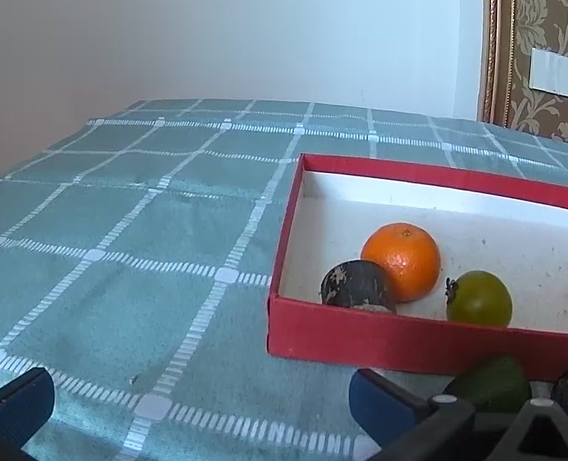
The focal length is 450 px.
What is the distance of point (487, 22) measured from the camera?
29.59 inches

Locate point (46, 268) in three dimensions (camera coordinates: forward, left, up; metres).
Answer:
(0.254, 0.149, -0.023)

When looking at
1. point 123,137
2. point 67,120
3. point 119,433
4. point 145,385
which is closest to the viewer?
point 119,433

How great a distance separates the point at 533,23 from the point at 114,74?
87.2cm

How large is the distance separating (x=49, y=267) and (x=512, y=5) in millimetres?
916

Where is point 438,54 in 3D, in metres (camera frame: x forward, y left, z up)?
(0.866, -0.339, 0.372)

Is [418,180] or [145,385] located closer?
[145,385]

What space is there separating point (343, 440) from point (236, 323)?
8.6 centimetres

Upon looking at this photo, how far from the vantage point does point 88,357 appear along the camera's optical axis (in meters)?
0.189

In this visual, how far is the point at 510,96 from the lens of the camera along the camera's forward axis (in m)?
0.826

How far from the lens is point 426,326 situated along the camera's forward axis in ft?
0.571

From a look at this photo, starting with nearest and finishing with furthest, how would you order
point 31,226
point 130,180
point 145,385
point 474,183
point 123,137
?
point 145,385 < point 31,226 < point 474,183 < point 130,180 < point 123,137

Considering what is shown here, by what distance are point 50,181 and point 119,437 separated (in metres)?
0.310

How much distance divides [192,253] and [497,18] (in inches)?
31.55

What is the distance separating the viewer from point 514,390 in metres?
0.153

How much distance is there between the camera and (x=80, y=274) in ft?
0.818

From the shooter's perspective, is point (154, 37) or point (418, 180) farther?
point (154, 37)

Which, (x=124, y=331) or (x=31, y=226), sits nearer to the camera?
(x=124, y=331)

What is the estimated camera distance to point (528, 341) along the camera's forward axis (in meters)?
0.169

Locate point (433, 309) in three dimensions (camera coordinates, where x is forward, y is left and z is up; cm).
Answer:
(23.1, -8.2, -4.1)

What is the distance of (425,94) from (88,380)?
899 mm

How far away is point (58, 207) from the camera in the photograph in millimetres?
332

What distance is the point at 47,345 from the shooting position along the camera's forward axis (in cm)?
19.3
